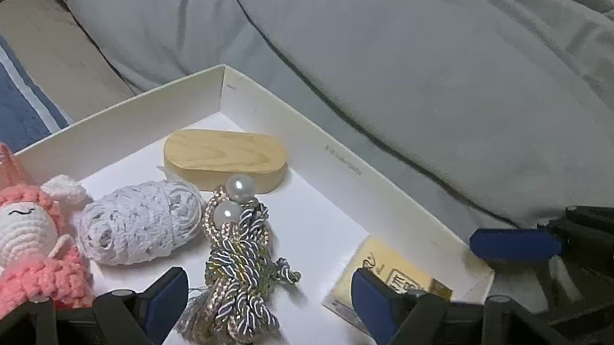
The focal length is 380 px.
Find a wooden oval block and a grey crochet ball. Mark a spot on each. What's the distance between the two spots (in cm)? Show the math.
Wooden oval block: pixel (201, 157), depth ≈ 26.8 cm
Grey crochet ball: pixel (139, 223), depth ≈ 20.6 cm
Gap across the image ≈ 4.9 cm
Depth gap = 26.8 − 20.6 = 6.2 cm
Total distance = √(gap across the image² + depth gap²) = √(4.9² + 6.2²) = 7.9 cm
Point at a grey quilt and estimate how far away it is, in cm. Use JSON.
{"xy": [466, 65], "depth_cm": 23.7}
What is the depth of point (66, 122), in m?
0.312
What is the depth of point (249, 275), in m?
0.198
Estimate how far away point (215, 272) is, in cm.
19.9
